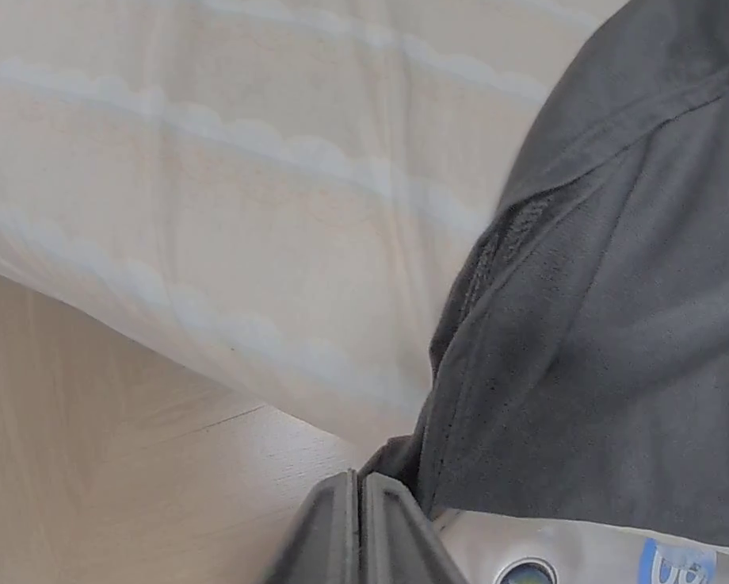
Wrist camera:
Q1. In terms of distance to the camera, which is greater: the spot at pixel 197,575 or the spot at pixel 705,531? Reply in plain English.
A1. Comparing the spot at pixel 705,531 and the spot at pixel 197,575, the more distant object is the spot at pixel 197,575.

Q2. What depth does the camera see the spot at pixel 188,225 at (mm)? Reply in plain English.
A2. Seen from the camera, the spot at pixel 188,225 lies at a depth of 155 mm.

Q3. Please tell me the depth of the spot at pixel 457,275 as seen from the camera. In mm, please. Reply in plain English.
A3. The estimated depth of the spot at pixel 457,275 from the camera is 150 mm.

